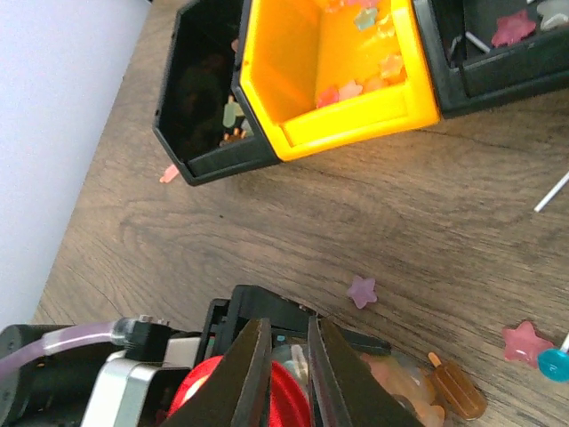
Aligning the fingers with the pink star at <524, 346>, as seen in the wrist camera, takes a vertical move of 6.0 cm down.
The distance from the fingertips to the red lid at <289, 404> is 2.6 cm.
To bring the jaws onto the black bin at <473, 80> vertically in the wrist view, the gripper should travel 5.8 cm up.
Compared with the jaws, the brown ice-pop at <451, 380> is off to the right.
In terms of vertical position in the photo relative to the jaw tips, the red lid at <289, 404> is further down.
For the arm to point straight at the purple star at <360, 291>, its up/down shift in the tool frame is 7.3 cm down.
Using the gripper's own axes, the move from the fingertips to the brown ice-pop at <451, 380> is 8.8 cm right, 8.8 cm down and 5.9 cm forward.
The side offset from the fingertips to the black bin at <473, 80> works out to 9.8 cm right.
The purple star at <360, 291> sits 14.6 cm from the gripper's fingertips.
